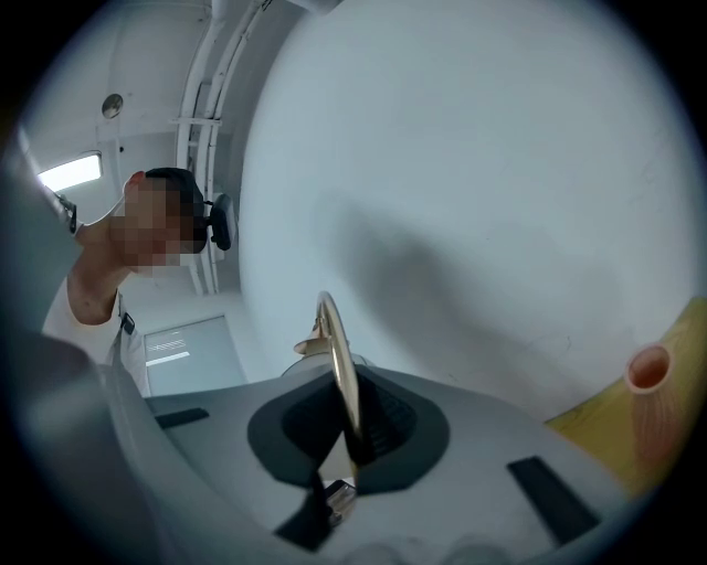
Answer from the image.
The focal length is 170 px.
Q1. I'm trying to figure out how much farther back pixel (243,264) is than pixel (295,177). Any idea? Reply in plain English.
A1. The gap is 100 cm.

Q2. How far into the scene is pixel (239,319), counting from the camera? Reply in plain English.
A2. 182 cm from the camera.

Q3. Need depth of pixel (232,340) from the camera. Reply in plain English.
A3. It's 164 cm away.

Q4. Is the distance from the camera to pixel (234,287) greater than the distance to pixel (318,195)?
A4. yes

